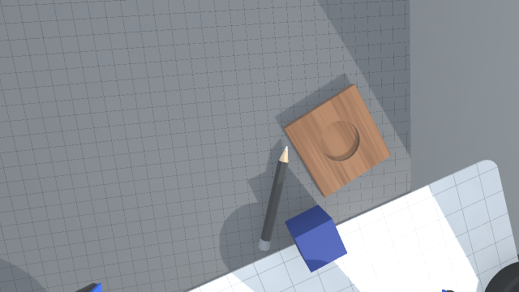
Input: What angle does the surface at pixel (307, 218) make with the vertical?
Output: 0°
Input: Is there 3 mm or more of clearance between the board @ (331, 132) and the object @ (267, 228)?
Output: Yes
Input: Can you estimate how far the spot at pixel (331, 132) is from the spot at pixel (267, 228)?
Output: 106 mm
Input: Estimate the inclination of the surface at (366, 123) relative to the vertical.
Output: 90°
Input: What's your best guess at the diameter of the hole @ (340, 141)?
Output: 38 mm
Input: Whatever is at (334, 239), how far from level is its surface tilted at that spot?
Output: 0°
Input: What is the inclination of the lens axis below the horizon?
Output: 77°
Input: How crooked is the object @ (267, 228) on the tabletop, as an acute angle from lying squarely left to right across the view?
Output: 78°
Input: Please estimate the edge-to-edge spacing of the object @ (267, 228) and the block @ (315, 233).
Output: 10 mm
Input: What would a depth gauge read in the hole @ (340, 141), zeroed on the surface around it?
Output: 4 mm
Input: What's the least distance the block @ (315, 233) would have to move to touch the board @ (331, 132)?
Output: 9 mm
